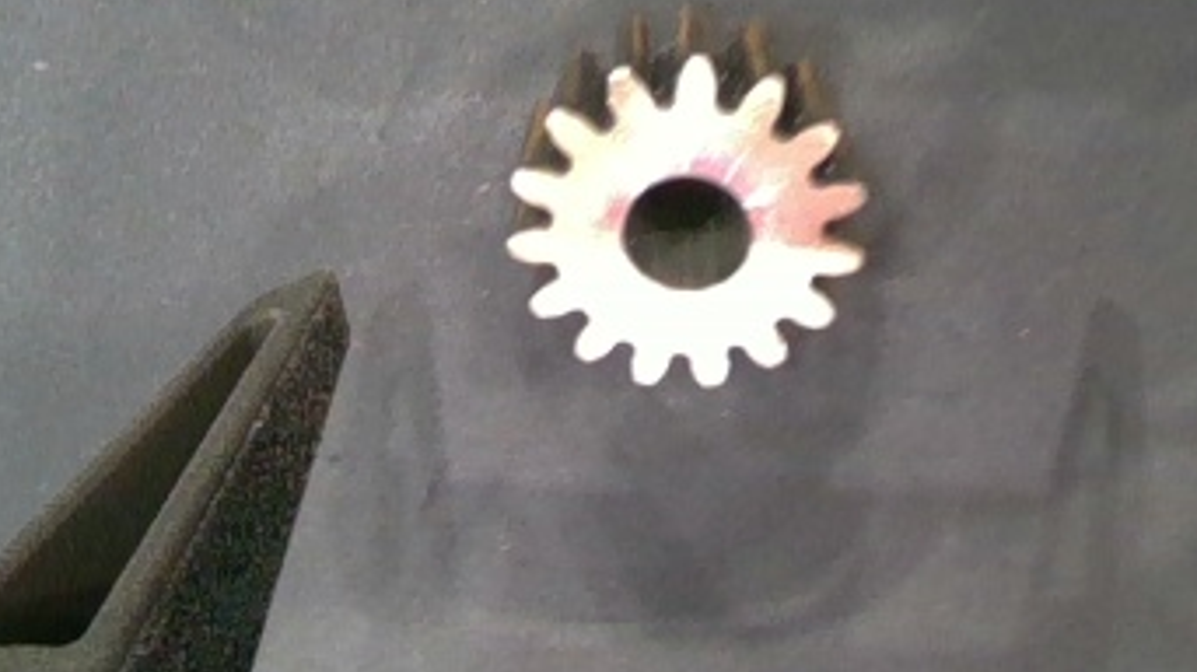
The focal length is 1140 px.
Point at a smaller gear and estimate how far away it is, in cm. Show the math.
Position in the image: (687, 250)
Edges: (535, 265), (839, 137)
Size in the image = sqrt((839 - 535)^2 + (265 - 137)^2) = 330 px
Actual size ≈ 3.8 cm
Distance from the camera = focal length * actual size / size in the image = 1140 * 3.8 / 330 = 13.1 cm
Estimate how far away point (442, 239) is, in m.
0.16
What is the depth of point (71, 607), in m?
0.08
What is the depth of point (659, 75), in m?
0.15
